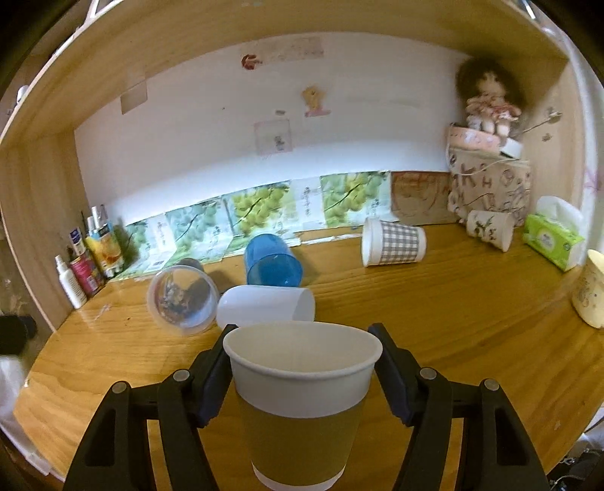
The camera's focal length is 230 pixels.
[INFO] measured depth of the checked cup located at (393, 243) (cm): 29.5
[INFO] estimated depth of the counter located at (453, 321) (cm): 21.7
[INFO] lens-to-white cup located at (266, 304) distance (cm): 20.8
[INFO] deeper object, the blue cup located at (273, 264) vs the brown-sleeved paper cup located at (302, 400): blue cup
